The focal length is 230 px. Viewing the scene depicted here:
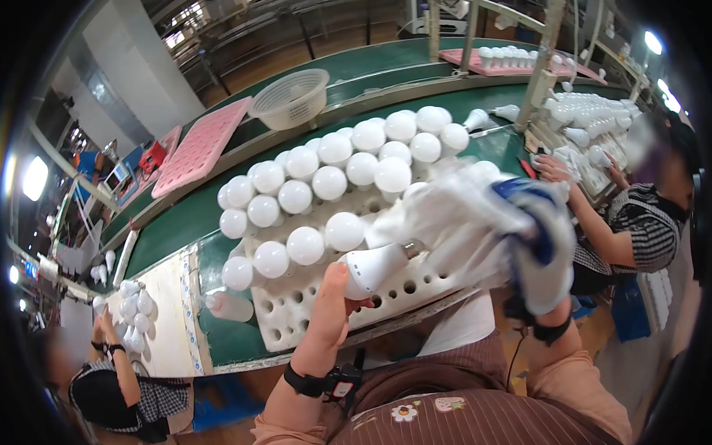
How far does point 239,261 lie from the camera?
38.1 cm

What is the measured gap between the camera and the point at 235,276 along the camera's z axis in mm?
376

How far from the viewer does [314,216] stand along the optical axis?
48.7 centimetres

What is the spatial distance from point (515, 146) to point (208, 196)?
3.573 ft

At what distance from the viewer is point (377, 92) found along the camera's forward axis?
0.698 metres

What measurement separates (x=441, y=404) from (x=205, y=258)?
0.677 metres

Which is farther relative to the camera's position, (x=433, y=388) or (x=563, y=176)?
(x=563, y=176)

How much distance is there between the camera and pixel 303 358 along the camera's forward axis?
0.852ft

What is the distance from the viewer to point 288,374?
259 millimetres

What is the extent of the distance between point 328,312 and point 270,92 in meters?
0.725

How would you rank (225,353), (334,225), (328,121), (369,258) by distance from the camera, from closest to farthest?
(369,258)
(334,225)
(225,353)
(328,121)

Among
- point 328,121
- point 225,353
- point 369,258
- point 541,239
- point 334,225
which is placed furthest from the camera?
point 328,121

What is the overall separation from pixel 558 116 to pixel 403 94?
569 mm

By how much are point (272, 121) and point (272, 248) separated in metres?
0.450

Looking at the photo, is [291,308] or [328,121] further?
[328,121]

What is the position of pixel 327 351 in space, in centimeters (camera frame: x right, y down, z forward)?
(-3.8, 16.8, 26.5)

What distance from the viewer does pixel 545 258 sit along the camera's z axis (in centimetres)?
15.1

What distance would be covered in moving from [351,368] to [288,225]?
0.321 m

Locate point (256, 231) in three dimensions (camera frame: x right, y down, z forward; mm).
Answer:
(-228, 21, 494)

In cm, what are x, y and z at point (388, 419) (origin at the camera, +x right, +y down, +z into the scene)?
(3.9, 23.9, 20.2)

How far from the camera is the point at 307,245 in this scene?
0.373 meters

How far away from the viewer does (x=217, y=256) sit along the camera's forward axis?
1.879ft
